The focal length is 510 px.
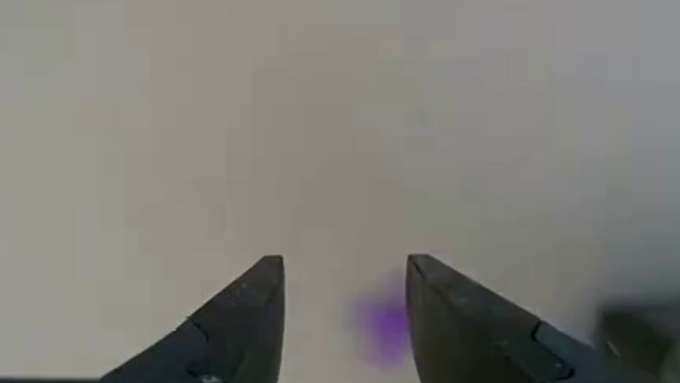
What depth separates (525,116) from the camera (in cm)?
16.1

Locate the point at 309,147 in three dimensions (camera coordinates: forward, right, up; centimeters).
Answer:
(16.0, -1.0, 1.4)

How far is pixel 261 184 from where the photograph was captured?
0.161 metres

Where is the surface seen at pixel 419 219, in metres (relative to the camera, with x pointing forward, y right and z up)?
(0.167, 0.025, -0.009)

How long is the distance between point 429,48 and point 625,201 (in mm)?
78

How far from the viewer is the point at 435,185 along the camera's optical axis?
0.165 meters

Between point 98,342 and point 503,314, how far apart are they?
14.5cm

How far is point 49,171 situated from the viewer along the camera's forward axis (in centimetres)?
15.6

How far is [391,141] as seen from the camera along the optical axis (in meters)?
0.161

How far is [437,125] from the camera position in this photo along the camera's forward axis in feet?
0.527

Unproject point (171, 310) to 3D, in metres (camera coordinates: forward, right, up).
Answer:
(0.168, -0.057, -0.041)

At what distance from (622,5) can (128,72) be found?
0.146 metres

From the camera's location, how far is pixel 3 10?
145 millimetres

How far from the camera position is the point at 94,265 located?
0.163m

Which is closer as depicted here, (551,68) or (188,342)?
(188,342)

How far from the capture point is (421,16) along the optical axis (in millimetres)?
153

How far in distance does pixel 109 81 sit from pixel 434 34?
0.325 ft

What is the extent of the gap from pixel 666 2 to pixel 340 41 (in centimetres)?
9.2

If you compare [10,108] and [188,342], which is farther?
[10,108]

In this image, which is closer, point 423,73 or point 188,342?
point 188,342

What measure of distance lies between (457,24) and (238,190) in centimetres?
8.3
